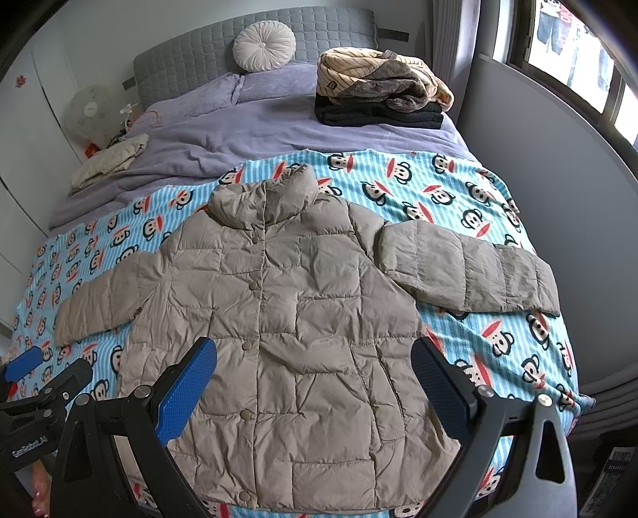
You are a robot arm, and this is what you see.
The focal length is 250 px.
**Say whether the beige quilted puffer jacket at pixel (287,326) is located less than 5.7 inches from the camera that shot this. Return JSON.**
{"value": false}

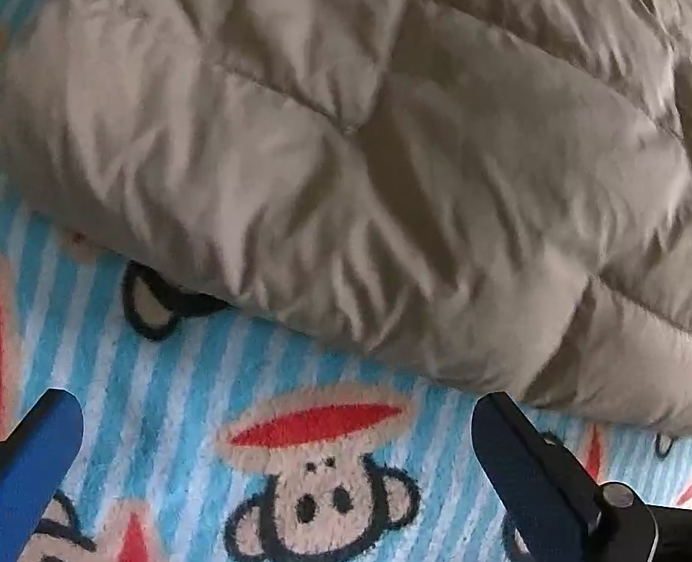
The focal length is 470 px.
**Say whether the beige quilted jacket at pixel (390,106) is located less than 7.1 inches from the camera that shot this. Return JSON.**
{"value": true}

